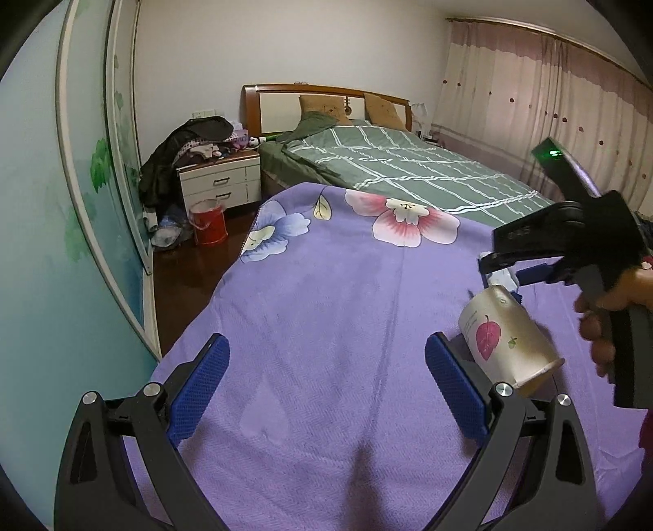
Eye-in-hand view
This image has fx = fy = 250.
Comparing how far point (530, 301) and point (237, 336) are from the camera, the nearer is point (237, 336).
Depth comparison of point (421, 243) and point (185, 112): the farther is point (185, 112).
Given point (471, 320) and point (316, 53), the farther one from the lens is point (316, 53).
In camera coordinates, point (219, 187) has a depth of 155.7cm.
